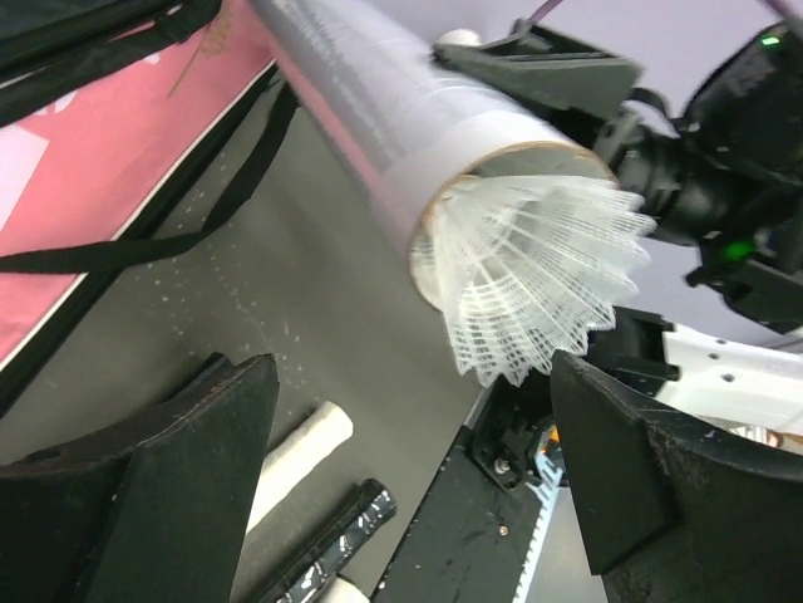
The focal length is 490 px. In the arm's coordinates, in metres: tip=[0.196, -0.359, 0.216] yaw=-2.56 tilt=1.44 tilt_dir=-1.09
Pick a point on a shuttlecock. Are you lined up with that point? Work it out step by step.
Shuttlecock: at (541, 293)
Spot straight below the gripper: (201, 472)
Error right in the image: about 0.021 m
Error up in the image: about 0.016 m
Image right, in the arm's axes = (cos(yaw), sin(yaw)) = (cos(-2.56), sin(-2.56)) = (-0.836, -0.549)
Image up, in the arm's axes = (-sin(yaw), cos(yaw)) = (0.549, -0.836)
Move = error right * image right + error up * image up = 0.021 * (-0.836, -0.549) + 0.016 * (0.549, -0.836) = (-0.009, -0.025) m
New position = tip + move = (0.196, -0.359) + (-0.009, -0.025) = (0.187, -0.384) m
Length of the move = sqrt((-0.009)^2 + (-0.025)^2) = 0.027 m
Lined up (within 0.02 m)? 0.027 >= 0.02, so no
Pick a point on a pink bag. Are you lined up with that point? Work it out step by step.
Pink bag: at (107, 138)
Spot straight below the gripper: (201, 472)
Error right in the image: about -0.110 m
Error up in the image: about 0.188 m
Image right, in the arm's axes = (cos(yaw), sin(yaw)) = (cos(-2.56), sin(-2.56)) = (-0.836, -0.549)
Image up, in the arm's axes = (-sin(yaw), cos(yaw)) = (0.549, -0.836)
Move = error right * image right + error up * image up = -0.110 * (-0.836, -0.549) + 0.188 * (0.549, -0.836) = (0.195, -0.097) m
New position = tip + move = (0.196, -0.359) + (0.195, -0.097) = (0.391, -0.456) m
Length of the move = sqrt(0.195^2 + (-0.097)^2) = 0.218 m
Lined up (within 0.02 m)? 0.218 >= 0.02, so no
